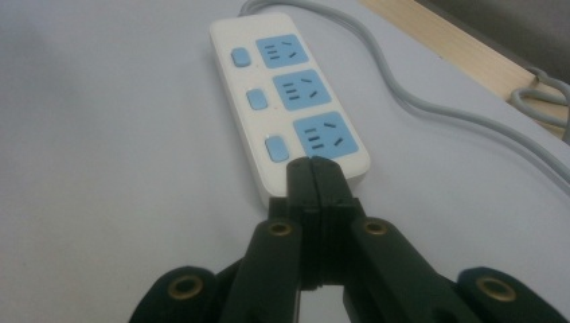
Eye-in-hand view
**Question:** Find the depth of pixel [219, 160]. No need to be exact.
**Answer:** approximately 21 centimeters

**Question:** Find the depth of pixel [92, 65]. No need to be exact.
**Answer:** approximately 24 centimeters

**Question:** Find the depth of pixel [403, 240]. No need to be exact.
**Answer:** approximately 7 centimeters

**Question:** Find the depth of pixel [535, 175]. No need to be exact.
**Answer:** approximately 23 centimeters

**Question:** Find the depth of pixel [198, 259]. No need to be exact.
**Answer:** approximately 17 centimeters

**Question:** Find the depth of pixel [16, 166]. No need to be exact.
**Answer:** approximately 19 centimeters

